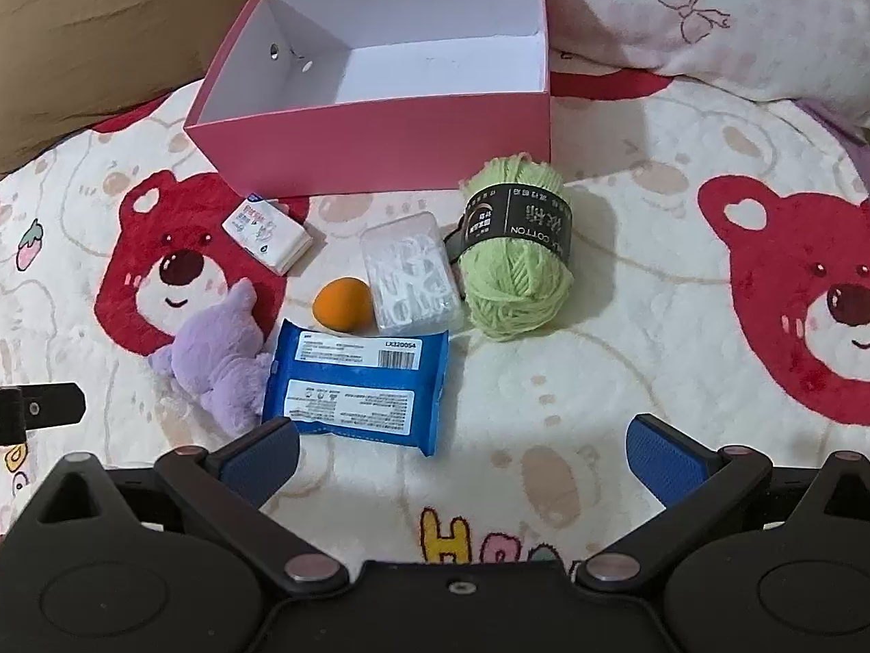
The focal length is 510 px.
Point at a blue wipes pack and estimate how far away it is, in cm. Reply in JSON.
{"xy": [359, 386], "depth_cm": 32.8}
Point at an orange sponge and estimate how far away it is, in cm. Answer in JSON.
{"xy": [343, 302], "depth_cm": 34.6}
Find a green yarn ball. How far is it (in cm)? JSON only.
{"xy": [518, 252], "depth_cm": 30.1}
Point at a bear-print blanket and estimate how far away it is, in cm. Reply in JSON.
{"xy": [656, 324], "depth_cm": 33.6}
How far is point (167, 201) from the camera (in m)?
0.45
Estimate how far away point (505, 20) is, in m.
0.46
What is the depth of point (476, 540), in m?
0.29
